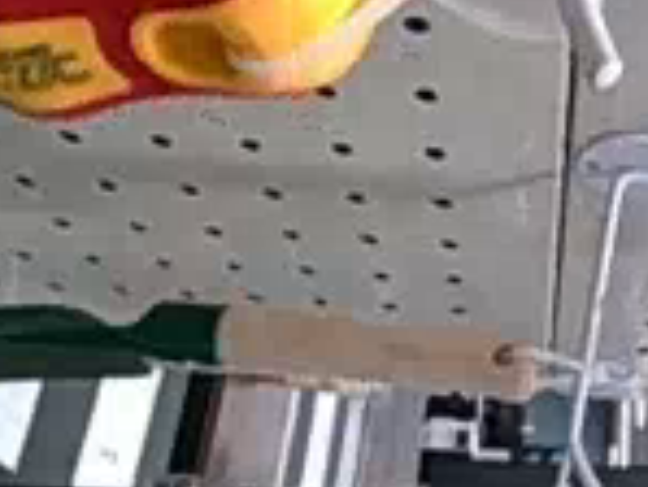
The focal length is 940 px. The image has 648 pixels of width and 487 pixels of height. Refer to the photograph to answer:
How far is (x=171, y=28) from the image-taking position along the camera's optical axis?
9.4 cm

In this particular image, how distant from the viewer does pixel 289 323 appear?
263 millimetres

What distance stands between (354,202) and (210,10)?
0.238 metres

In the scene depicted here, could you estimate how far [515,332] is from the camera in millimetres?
398

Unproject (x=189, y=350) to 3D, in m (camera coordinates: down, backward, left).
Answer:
(0.030, -0.269, 0.035)

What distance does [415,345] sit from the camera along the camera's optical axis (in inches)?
10.01

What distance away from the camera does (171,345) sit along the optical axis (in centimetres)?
27.0

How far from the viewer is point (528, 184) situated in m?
0.298

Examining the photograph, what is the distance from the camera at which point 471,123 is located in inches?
10.88

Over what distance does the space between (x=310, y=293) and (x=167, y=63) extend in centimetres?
30.3

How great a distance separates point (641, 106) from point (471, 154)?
0.056 metres

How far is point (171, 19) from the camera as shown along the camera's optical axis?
9.3cm

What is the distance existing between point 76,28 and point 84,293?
1.148 ft

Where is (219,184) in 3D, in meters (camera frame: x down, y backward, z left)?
(-0.019, -0.331, 0.033)

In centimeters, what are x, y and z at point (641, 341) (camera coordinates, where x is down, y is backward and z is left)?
(4.1, -38.2, -13.4)

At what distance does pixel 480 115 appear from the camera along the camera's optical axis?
271mm

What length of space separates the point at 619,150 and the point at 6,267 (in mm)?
266

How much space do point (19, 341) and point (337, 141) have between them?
10.6cm
